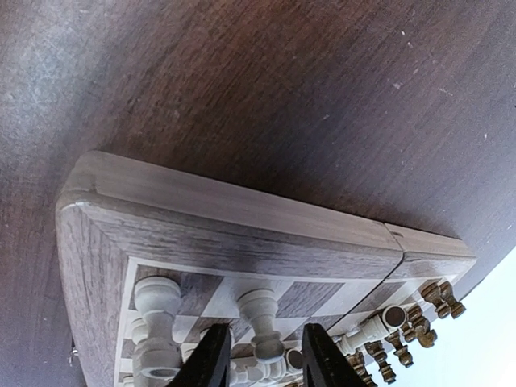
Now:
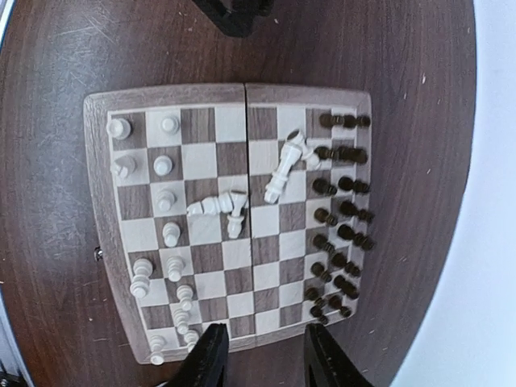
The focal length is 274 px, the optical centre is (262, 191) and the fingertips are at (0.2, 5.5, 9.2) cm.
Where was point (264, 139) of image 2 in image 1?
[363, 311]
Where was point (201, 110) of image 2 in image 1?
[325, 284]
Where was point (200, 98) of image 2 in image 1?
[338, 271]
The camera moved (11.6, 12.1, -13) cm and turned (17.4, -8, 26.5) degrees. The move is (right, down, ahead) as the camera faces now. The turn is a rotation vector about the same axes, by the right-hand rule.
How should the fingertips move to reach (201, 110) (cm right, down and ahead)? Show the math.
In image 1: (325, 284)
Lens distortion: small
Without the rotation = (325, 284) rotated by (-17.4, 8, -26.5) degrees = (444, 337)
Parallax in x = 444 - 201 = 243 px
Pixels from centre = 444 - 262 = 182 px
Depth = (focal length * move right - pixels from centre * move ahead) / parallax = (274 * 11.6 - 182 * (-13)) / 243 = (3178.4 - (-2366)) / 243 = 5544.4 / 243 = 22.8 cm
Right of the camera: about -5.3 cm
Down from the camera: about -7.1 cm
Offset = (right, down, depth) - fingertips = (-5.3, -7.1, 22.8) - (0.2, 5.5, 9.2) = (-5.5, -12.6, 13.6) cm
Between the fingers? no
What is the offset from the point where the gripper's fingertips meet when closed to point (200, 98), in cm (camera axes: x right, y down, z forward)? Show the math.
In image 1: (338, 271)
Lens distortion: small
Without the rotation = (338, 271) rotated by (-17.4, 8, -26.5) degrees = (448, 315)
Parallax in x = 448 - 200 = 248 px
Pixels from centre = 448 - 262 = 186 px
Depth = (focal length * move right - pixels from centre * move ahead) / parallax = (274 * 11.6 - 186 * (-13)) / 248 = (3178.4 - (-2418)) / 248 = 5596.4 / 248 = 22.6 cm
Right of the camera: about -5.4 cm
Down from the camera: about -8.1 cm
Offset = (right, down, depth) - fingertips = (-5.4, -8.1, 22.6) - (0.2, 5.5, 9.2) = (-5.6, -13.6, 13.4) cm
Between the fingers? no
